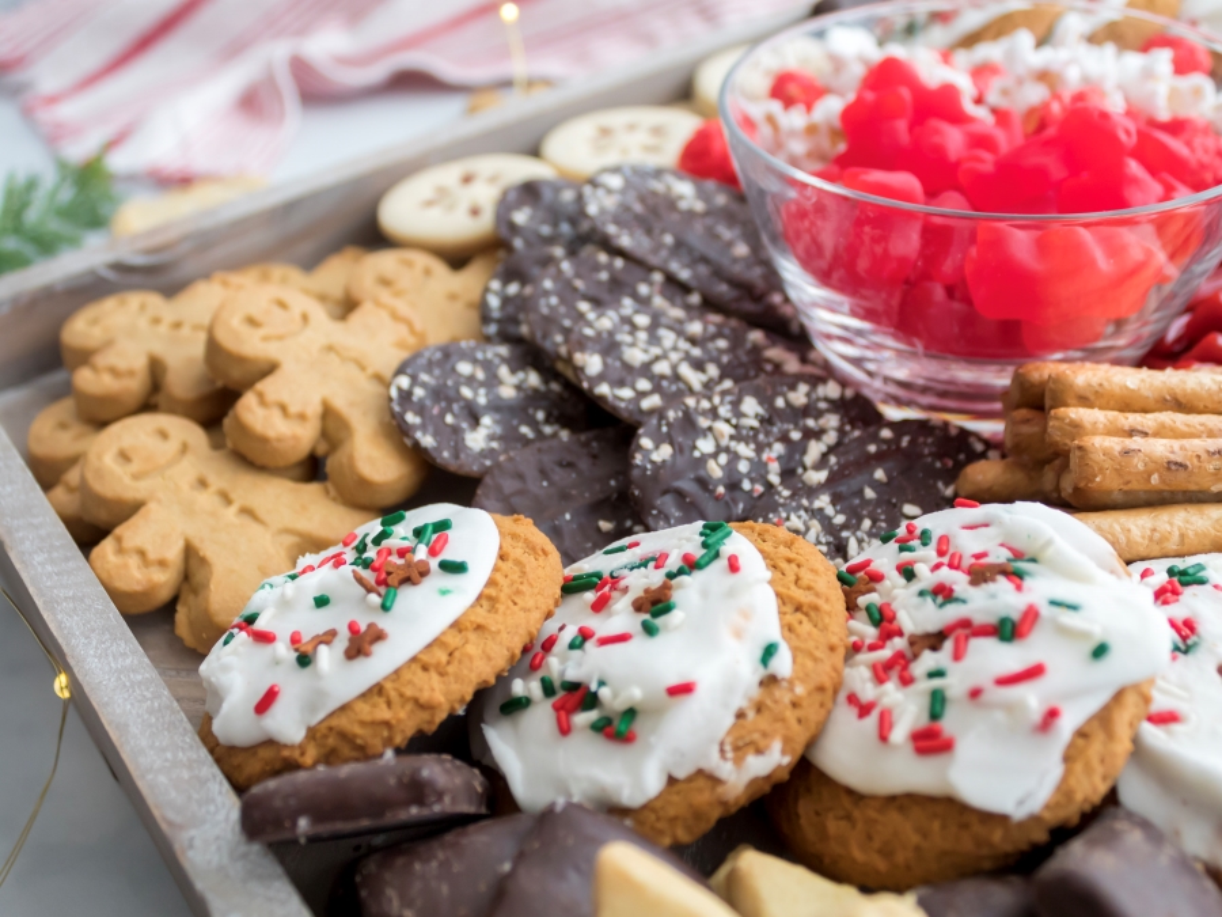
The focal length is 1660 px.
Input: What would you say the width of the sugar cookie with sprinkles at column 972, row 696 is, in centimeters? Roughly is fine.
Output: 6
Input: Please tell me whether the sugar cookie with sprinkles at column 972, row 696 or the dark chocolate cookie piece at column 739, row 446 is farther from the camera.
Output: dark chocolate cookie piece
